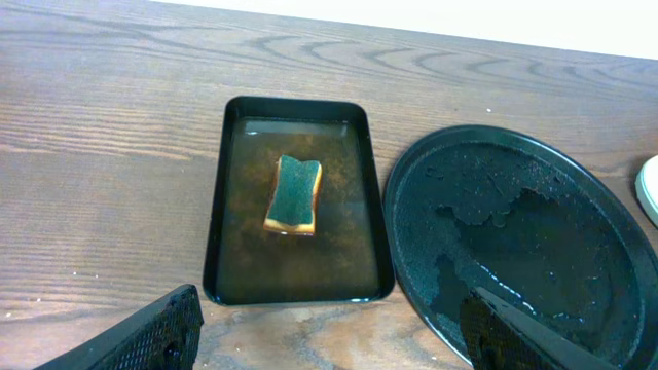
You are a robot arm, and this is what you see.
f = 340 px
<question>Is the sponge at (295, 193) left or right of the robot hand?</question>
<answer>left</answer>
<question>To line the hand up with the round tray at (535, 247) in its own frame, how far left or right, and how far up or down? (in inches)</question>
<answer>10.1 to the right, 7.2 down</answer>
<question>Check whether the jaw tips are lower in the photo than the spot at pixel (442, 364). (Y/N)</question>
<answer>N</answer>
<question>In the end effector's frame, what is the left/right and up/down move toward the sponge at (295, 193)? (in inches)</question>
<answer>1.6 to the left, 4.1 down</answer>
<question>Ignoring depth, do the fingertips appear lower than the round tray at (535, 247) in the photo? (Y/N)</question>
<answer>Y</answer>
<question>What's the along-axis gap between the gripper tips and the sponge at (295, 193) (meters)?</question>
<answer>0.270</answer>
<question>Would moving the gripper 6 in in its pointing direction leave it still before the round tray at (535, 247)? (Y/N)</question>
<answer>Y</answer>
